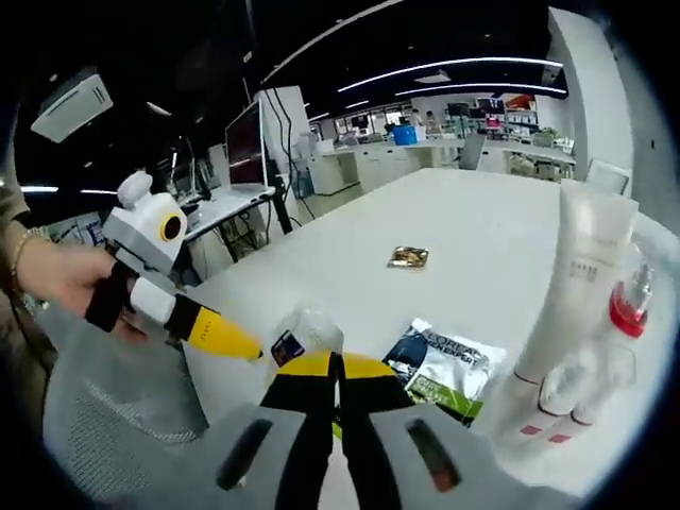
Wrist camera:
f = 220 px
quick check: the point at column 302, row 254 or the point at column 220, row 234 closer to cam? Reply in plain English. The point at column 302, row 254 is nearer.
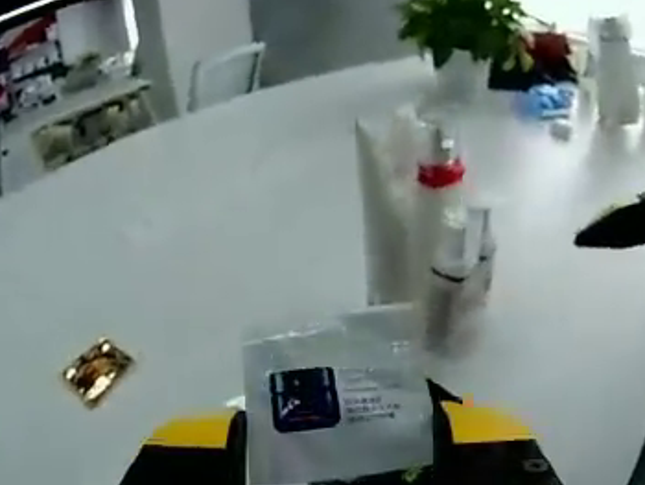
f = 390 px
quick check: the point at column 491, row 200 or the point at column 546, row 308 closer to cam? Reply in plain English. The point at column 546, row 308 is nearer.
